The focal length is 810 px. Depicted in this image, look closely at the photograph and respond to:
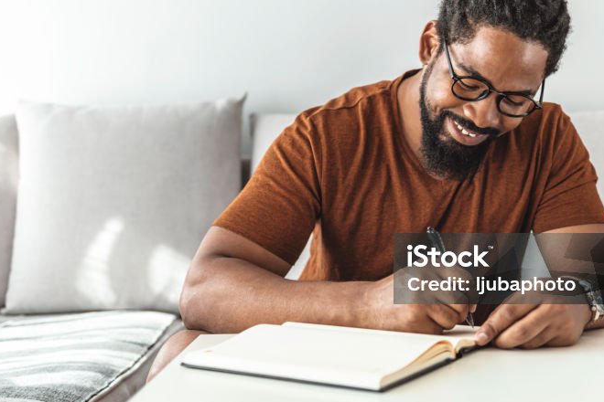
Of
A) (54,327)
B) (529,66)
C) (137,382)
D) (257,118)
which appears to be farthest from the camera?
(257,118)

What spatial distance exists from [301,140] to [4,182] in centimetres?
117

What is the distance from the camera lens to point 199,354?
84cm

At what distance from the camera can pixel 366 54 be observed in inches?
95.7

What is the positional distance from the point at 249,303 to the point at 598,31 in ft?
5.49

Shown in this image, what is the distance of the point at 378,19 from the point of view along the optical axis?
2.42m

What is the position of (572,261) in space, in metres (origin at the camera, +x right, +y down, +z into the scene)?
(0.45, 0.10, 1.36)

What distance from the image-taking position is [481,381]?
80 cm

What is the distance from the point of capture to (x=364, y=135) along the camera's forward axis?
1448 millimetres

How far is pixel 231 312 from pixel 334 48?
4.62ft

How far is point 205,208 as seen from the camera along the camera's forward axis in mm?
2169

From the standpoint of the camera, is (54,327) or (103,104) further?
(103,104)

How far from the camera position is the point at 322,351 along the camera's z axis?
2.76 feet

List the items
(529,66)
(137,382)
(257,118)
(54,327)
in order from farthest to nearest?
(257,118), (54,327), (137,382), (529,66)

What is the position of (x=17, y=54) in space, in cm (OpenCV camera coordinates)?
(-88, -46, 250)

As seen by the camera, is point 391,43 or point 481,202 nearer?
point 481,202

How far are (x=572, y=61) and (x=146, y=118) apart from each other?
1262 mm

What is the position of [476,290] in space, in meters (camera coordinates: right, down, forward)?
(0.23, 0.12, 1.09)

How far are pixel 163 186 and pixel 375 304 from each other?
48.6 inches

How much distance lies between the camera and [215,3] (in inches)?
96.5

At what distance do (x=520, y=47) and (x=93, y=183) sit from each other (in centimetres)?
128

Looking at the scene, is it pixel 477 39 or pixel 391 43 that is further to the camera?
pixel 391 43

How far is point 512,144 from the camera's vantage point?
1457 mm
